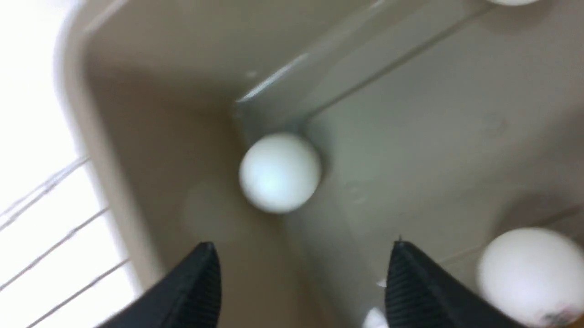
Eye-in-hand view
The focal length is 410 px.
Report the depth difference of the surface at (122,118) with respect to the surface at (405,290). The surface at (122,118) is farther by 10.0 cm.
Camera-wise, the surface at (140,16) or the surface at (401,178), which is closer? The surface at (140,16), by the look of it.
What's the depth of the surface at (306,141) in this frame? Roughly 25.2 cm from the viewpoint.
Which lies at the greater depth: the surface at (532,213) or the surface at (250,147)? The surface at (250,147), by depth.
